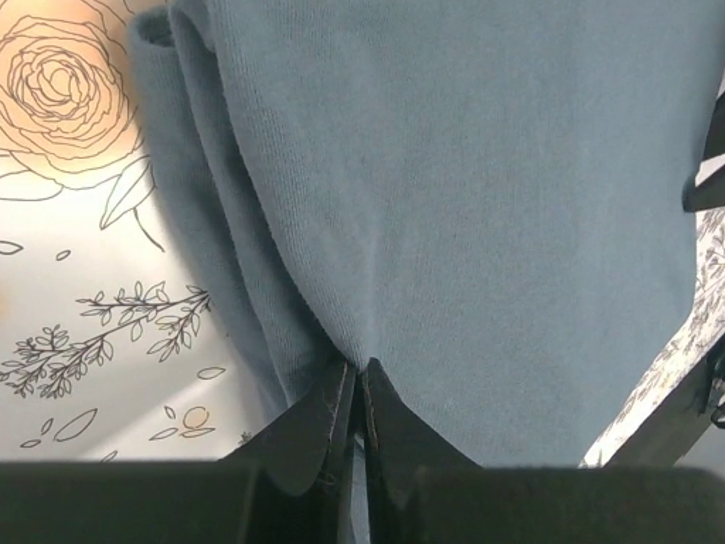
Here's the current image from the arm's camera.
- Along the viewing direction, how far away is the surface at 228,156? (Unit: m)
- About 0.126 m
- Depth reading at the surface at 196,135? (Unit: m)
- About 0.127 m
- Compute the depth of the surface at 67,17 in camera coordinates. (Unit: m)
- About 0.109 m
